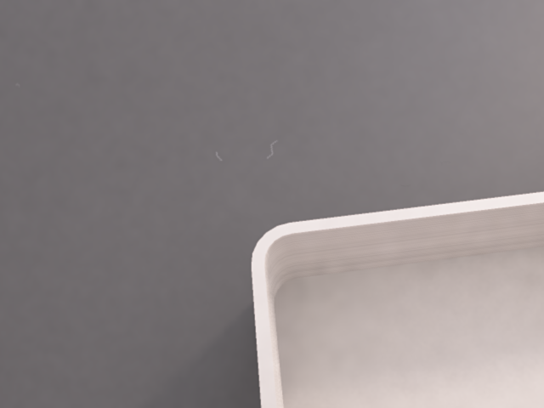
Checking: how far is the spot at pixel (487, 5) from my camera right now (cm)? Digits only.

29.4

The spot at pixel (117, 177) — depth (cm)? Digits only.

24.4

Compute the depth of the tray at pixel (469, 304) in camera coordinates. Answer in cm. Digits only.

18.9

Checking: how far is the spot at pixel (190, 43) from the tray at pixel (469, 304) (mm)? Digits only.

223

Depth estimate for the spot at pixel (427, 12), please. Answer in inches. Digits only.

11.6

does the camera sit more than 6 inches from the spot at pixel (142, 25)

yep

